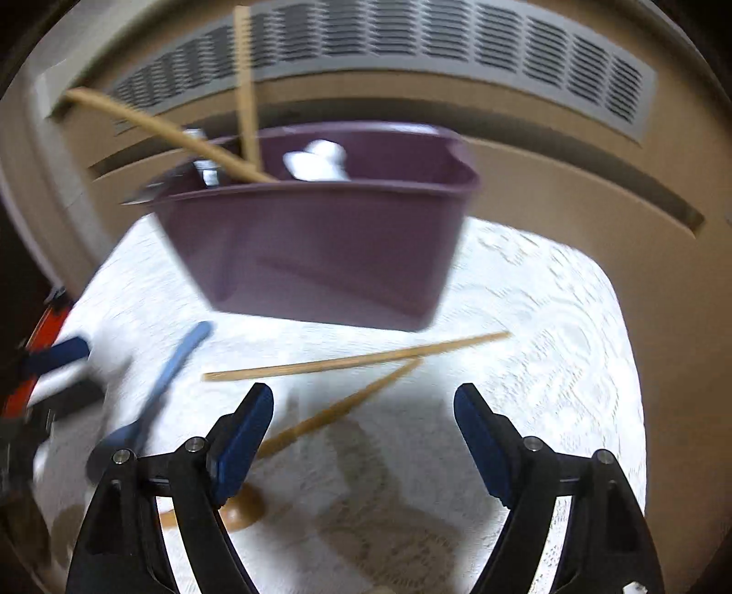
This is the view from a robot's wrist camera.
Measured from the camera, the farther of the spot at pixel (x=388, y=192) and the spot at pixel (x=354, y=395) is the spot at pixel (x=354, y=395).
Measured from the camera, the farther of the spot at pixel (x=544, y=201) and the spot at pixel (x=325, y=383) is the spot at pixel (x=544, y=201).
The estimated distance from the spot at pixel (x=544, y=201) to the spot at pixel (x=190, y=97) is 356 mm.
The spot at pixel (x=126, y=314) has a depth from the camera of 189 mm.
